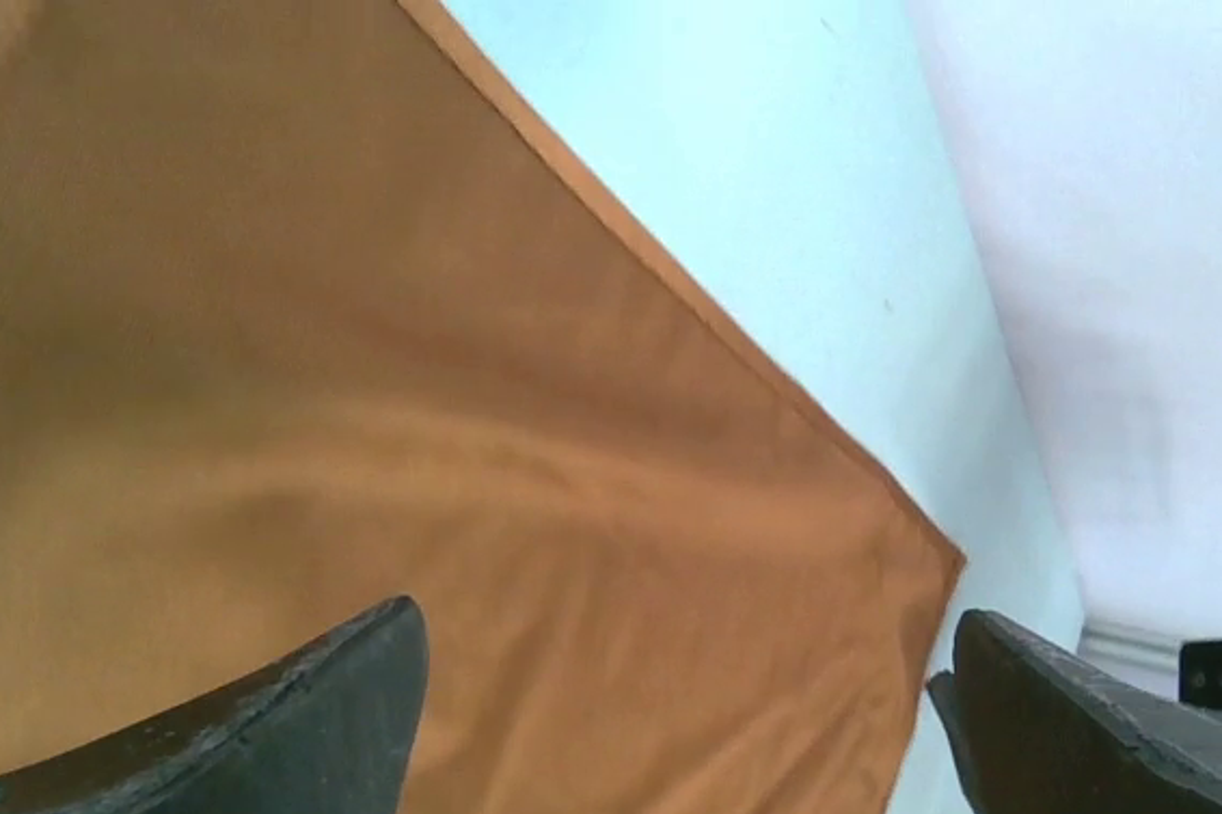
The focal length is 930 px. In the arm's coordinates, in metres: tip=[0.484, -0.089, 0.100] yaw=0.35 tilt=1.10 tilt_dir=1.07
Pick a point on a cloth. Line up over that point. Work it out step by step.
Cloth: at (419, 540)
Where the gripper would land: (352, 552)
Gap right in the image ≈ 0.018 m
Gap up in the image ≈ -0.001 m
Image right, in the arm's axes = (cos(yaw), sin(yaw)) = (cos(0.35), sin(0.35)) = (0.939, 0.343)
Image up, in the arm's axes = (-sin(yaw), cos(yaw)) = (-0.343, 0.939)
Move = gap right × image right + gap up × image up = 0.018 × (0.939, 0.343) + (-0.001) × (-0.343, 0.939) = (0.017, 0.005) m
Goal = tip + move = (0.484, -0.089) + (0.017, 0.005) = (0.501, -0.084) m
Length of the move = √(0.017² + 0.005²) = 0.018 m
Lined up to begin with (within 0.02 m)? 0.018 < 0.02, so yes
